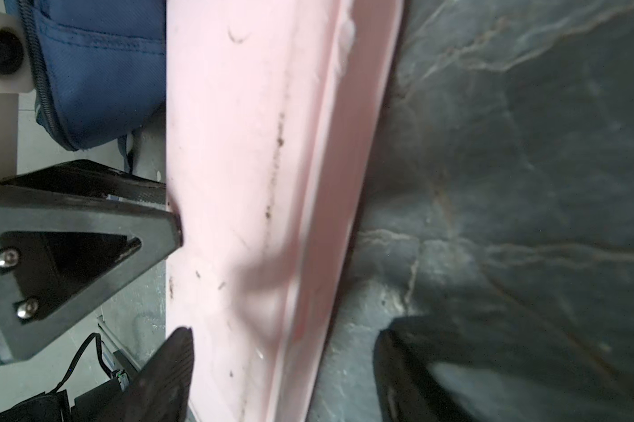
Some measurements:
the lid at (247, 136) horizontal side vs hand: Left.
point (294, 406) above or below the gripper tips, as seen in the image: Below.
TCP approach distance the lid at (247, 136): 25 mm.
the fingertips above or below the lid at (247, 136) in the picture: Below.
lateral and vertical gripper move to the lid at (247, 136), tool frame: Left: 11 mm; up: 55 mm.
